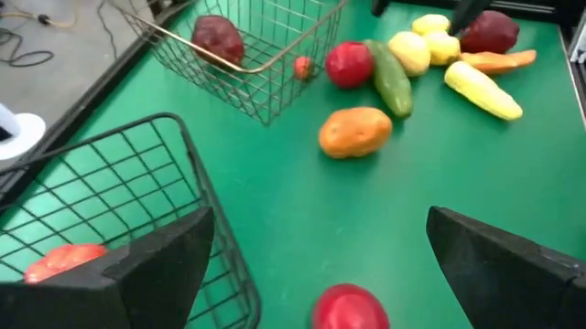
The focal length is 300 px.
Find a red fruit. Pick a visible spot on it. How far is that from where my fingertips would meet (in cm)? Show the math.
Where the fingertips would meet: at (323, 219), depth ~ 11.0 cm
Red fruit: at (348, 306), depth ~ 25.7 cm
Ahead = object depth - fingertip depth = 25.7 - 11.0 = 14.7 cm
Right of the fingertips ~ 3.6 cm
Down from the fingertips ~ 10.2 cm
Total distance = sqrt(ahead**2 + right**2 + down**2) = sqrt(14.7**2 + 3.6**2 + 10.2**2) = 18.3 cm
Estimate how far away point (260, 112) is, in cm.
45.4
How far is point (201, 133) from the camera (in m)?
0.433
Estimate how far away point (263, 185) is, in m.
0.385
